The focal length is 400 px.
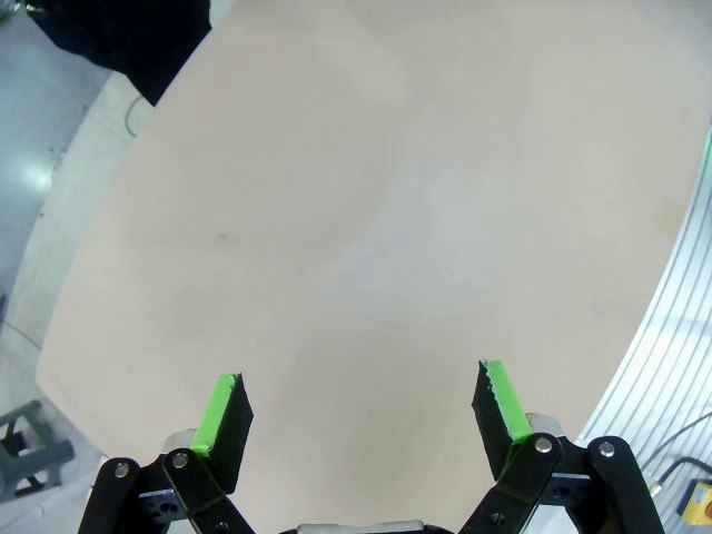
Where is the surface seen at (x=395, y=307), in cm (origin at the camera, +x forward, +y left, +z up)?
(38.9, -3.9, -3.4)

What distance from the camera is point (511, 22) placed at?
388 millimetres

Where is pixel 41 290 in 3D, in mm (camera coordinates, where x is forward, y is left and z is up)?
(1441, 1428, -82)

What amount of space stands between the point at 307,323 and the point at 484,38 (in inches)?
14.62

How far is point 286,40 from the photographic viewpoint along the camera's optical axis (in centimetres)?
40.7

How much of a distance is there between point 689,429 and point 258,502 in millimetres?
684

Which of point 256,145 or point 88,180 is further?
point 88,180

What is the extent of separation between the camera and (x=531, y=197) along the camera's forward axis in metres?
0.382

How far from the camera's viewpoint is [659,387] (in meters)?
0.490

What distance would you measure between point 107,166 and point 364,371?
1.553 m

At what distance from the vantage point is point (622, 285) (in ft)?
1.217

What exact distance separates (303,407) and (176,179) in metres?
0.282

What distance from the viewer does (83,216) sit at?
4.657ft

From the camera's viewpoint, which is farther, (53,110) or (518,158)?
(53,110)

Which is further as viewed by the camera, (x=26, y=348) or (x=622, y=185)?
(x=26, y=348)

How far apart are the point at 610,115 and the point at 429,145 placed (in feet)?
0.742

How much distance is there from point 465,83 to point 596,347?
0.315 metres

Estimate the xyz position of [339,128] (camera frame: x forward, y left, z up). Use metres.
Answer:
(0.398, 0.016, 0.149)

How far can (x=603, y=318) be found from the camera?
0.372 metres

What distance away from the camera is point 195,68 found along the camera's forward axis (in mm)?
415

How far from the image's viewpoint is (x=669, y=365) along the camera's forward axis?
0.490m
